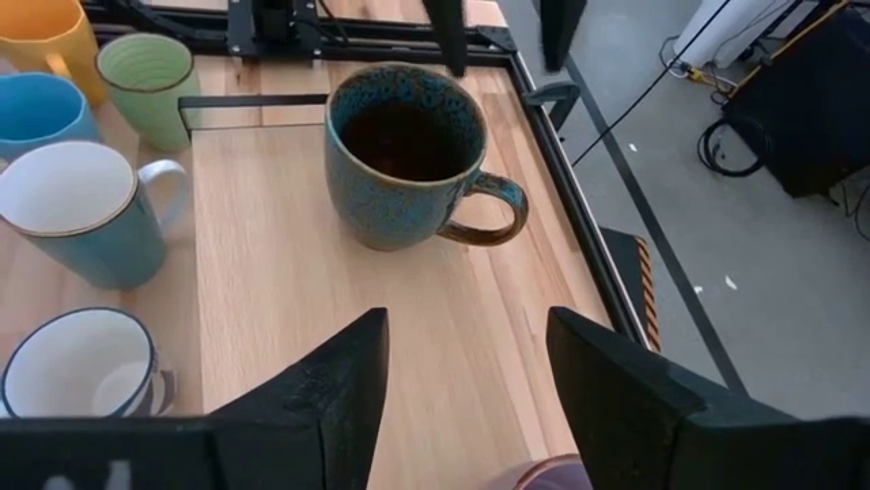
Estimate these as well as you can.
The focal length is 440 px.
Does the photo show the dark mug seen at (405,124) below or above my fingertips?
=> In the photo, the dark mug seen at (405,124) is above the fingertips.
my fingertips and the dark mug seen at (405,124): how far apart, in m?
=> 0.222 m away.
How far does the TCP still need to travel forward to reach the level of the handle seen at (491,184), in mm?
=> Close to 176 mm.
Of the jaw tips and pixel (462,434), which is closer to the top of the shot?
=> The jaw tips are closer to the top edge than pixel (462,434).
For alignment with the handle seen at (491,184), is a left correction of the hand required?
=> No.
